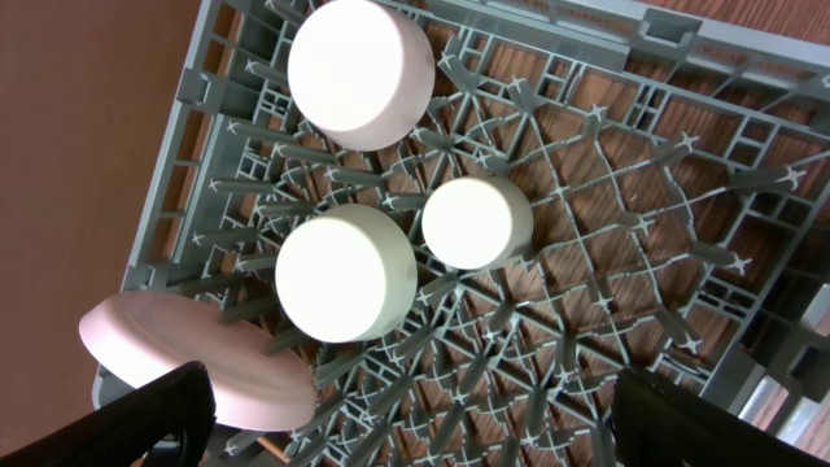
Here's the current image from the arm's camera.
Operator: Does the dish rack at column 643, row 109 lie on the left-hand or right-hand side of the gripper?
Options: left | right
Robot: right
Operator: Depth to the dish rack, please.
Options: 31.6 centimetres | 90.1 centimetres | 53.4 centimetres | 18.7 centimetres
Robot: 31.6 centimetres
